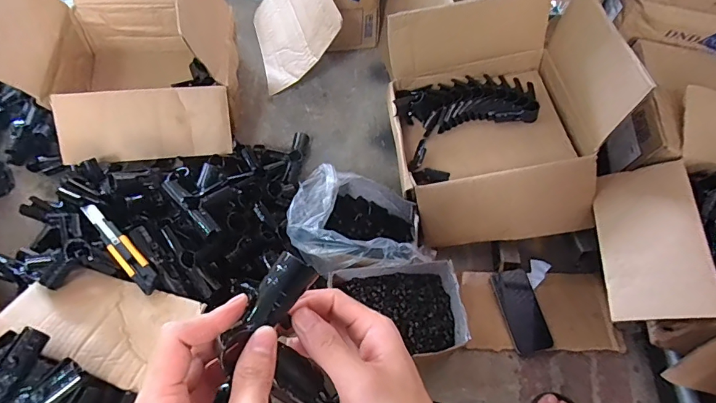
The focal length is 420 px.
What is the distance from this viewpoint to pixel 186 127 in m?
0.828

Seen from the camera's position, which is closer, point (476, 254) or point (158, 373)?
point (158, 373)

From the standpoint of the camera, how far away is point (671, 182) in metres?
0.674

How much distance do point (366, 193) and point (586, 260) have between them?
1.394ft

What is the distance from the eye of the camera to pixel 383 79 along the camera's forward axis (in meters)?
1.078

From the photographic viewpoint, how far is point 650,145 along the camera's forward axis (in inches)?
29.10

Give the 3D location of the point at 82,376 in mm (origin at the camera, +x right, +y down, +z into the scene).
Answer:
(-333, 211, 510)

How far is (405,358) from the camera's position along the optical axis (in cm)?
28.0

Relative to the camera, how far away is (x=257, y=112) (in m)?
0.998

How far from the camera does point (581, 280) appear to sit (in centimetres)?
78.7

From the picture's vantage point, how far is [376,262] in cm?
69.3

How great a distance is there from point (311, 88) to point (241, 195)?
416 millimetres

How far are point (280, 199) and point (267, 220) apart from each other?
2.11 inches

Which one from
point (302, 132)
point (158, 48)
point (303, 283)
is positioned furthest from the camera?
point (158, 48)

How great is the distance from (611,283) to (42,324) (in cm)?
82.6

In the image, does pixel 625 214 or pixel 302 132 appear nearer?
pixel 625 214

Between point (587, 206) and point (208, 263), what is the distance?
2.117 feet

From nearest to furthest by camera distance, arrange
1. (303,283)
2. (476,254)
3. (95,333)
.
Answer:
(303,283)
(95,333)
(476,254)

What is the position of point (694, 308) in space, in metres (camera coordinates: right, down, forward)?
(0.452, 0.144, 0.569)

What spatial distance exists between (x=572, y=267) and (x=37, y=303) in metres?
0.893

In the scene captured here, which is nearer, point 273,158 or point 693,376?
point 693,376

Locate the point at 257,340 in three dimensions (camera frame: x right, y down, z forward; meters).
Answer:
(-0.061, 0.084, 0.254)

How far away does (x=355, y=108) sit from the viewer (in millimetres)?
1018
